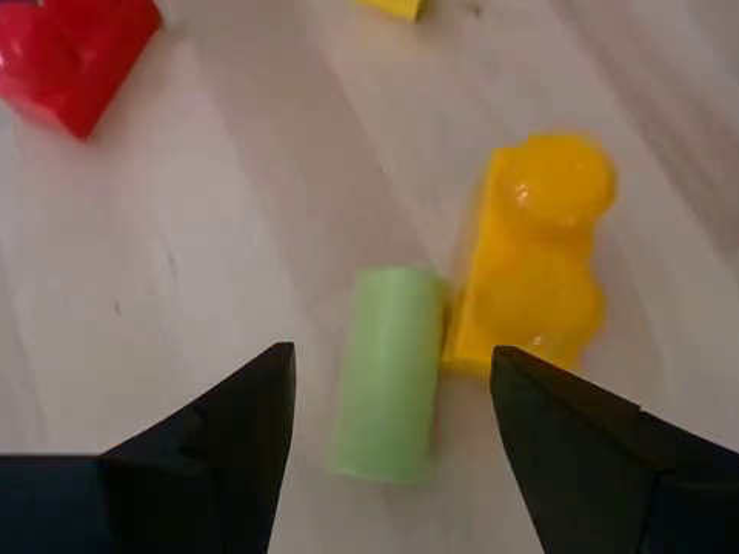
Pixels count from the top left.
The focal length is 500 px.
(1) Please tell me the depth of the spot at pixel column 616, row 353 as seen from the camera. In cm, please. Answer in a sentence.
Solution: Along the camera's viewing axis, the spot at pixel column 616, row 353 is 17.2 cm out.
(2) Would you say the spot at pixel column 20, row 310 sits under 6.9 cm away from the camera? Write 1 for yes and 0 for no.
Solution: 0
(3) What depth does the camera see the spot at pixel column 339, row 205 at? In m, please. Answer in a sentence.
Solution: Looking through the camera, the spot at pixel column 339, row 205 is about 0.182 m away.
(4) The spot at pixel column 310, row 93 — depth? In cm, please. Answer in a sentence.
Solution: The spot at pixel column 310, row 93 appears at a camera distance of 19.4 cm.
